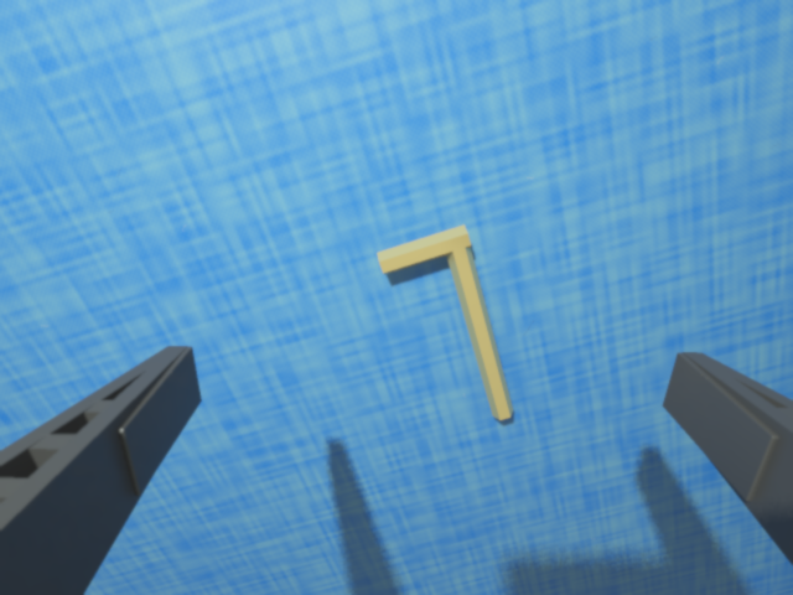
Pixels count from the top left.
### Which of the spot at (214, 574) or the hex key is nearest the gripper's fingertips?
hex key

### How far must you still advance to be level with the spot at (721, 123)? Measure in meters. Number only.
0.077

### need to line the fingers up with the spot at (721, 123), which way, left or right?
right

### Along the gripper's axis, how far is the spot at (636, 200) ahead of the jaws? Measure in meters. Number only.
0.076

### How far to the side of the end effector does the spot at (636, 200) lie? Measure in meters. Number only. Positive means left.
-0.078

